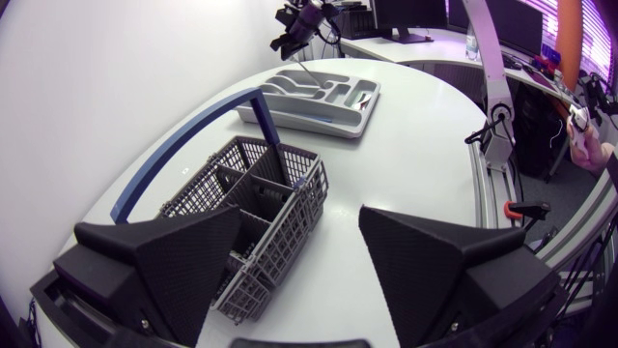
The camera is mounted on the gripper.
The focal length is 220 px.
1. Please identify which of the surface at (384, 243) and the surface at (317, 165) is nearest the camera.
The surface at (384, 243)
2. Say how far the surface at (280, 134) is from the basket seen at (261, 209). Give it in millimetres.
263mm
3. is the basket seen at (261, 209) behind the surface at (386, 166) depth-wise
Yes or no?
No
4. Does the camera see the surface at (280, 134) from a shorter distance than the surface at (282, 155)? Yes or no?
No
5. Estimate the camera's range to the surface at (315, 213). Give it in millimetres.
297mm
